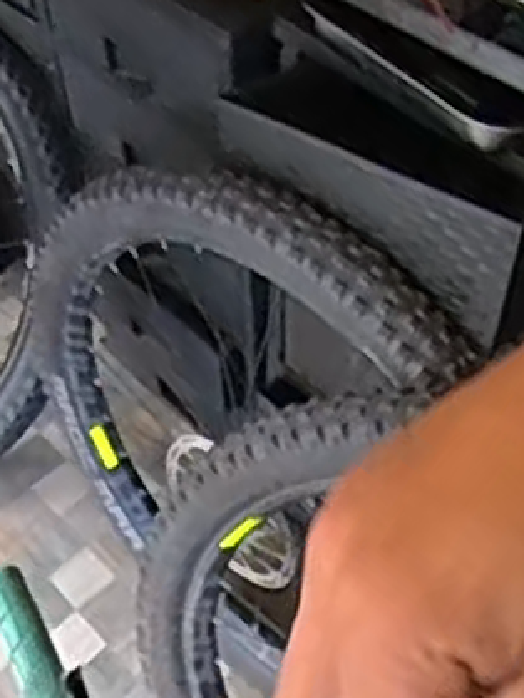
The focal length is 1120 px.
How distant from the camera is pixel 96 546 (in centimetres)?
153.9

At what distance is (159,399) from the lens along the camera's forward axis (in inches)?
65.31

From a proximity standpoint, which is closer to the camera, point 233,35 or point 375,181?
point 375,181

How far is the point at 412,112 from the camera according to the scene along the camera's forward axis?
0.913 m

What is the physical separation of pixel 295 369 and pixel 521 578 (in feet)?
3.646

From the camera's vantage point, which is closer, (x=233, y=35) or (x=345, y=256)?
(x=345, y=256)

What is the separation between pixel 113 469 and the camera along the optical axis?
1.396 m

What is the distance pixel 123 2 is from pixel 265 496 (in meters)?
0.517

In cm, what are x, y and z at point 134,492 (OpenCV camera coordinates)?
(-15.7, 17.6, 140.8)

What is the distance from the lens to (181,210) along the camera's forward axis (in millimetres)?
992

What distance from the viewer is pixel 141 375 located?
1.664 meters

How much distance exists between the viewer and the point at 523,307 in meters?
0.968

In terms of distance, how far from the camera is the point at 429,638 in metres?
0.218

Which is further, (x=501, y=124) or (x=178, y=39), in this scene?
(x=178, y=39)

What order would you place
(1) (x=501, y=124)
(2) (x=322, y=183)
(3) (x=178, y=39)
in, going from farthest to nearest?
(3) (x=178, y=39)
(2) (x=322, y=183)
(1) (x=501, y=124)

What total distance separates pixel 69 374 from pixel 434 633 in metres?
1.135

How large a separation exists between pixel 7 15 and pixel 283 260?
66.6cm

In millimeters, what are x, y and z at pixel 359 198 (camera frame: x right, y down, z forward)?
(81, -125, 927)

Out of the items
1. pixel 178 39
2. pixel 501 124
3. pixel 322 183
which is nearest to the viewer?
pixel 501 124

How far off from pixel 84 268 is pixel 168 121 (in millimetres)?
189

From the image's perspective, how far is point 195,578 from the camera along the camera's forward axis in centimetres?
104.1

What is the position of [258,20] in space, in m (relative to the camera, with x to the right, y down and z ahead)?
(-0.003, -0.303, 1.014)

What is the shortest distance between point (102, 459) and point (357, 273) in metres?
0.599
